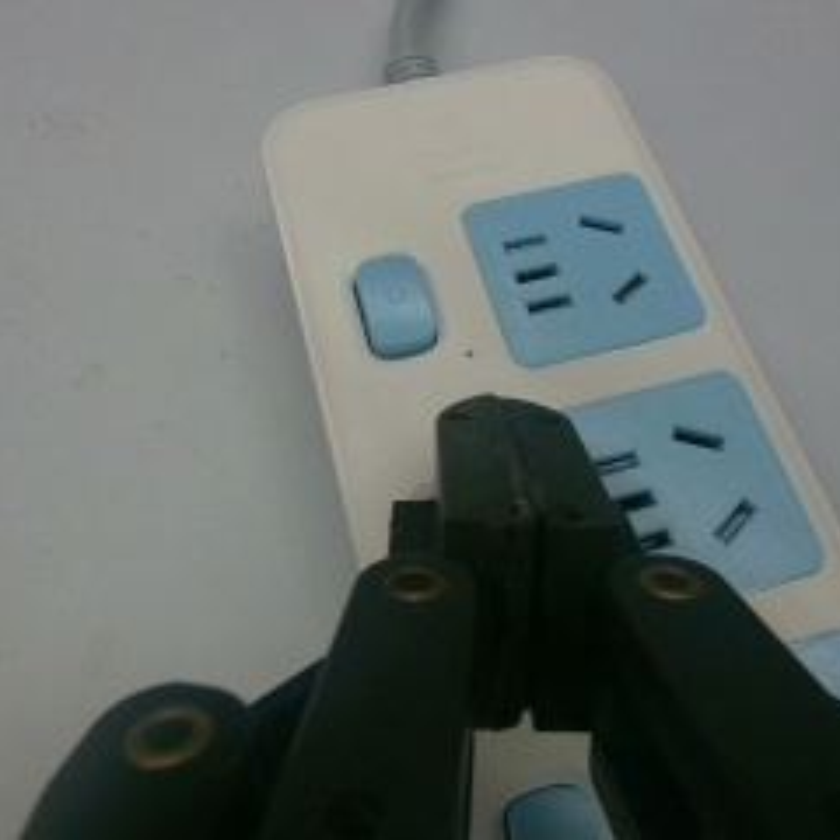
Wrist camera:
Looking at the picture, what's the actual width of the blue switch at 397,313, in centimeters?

1.1 centimeters or so.

